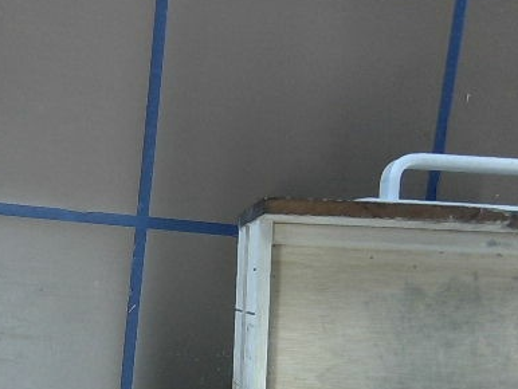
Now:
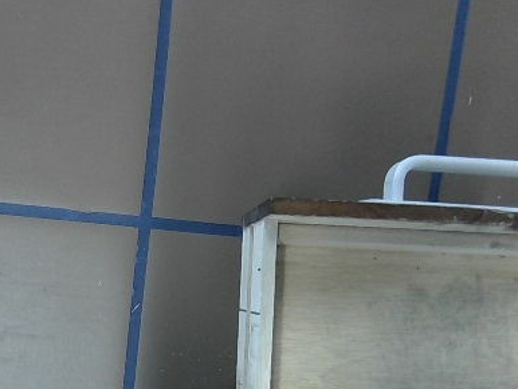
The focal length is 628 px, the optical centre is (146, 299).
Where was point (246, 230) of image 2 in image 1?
[241, 229]
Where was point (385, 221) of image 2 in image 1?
[381, 221]
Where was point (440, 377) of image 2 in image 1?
[438, 376]
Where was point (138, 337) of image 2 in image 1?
[135, 337]
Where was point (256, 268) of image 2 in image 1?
[252, 268]
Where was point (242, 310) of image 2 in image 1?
[238, 310]
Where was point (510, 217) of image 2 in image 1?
[507, 216]
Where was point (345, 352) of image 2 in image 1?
[342, 351]
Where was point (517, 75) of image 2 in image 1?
[514, 72]
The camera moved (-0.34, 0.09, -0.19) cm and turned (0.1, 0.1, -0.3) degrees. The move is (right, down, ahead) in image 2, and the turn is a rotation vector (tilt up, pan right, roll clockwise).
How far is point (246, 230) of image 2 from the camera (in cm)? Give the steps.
Match in image 1: (241, 229)
Lens distortion: small
Corrected for the turn = (241, 229) rotated by (-0.1, -0.1, 0.3) degrees = (240, 231)
Disparity in x = 240 - 246 = -6 px, too small to triangulate
Estimated depth ≈ 42.3 cm
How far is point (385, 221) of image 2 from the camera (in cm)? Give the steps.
Match in image 1: (381, 221)
Lens distortion: small
Corrected for the turn = (381, 221) rotated by (-0.1, -0.1, 0.3) degrees = (380, 223)
Disparity in x = 380 - 385 = -5 px, too small to triangulate
Estimated depth ≈ 35.2 cm
